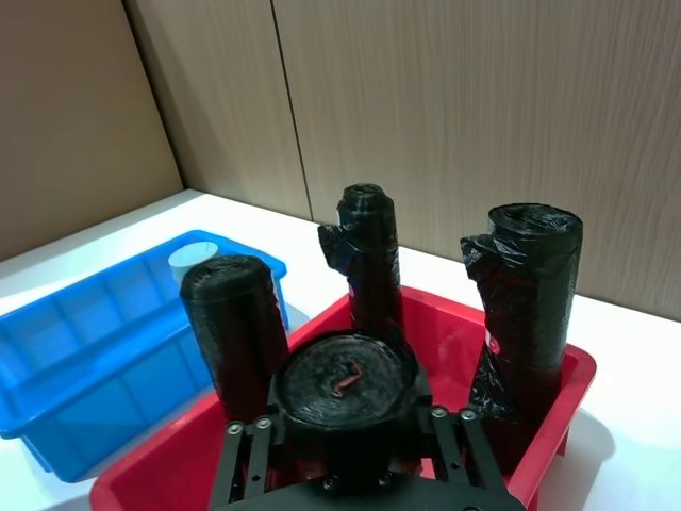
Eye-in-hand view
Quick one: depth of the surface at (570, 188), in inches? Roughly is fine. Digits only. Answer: 15
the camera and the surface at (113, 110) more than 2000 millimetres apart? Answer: no
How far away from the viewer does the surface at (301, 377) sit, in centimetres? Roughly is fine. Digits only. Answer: 13
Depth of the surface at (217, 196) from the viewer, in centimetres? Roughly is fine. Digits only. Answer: 83
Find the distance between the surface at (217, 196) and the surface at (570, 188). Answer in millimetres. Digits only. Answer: 642
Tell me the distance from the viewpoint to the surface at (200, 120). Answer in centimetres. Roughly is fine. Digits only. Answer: 75
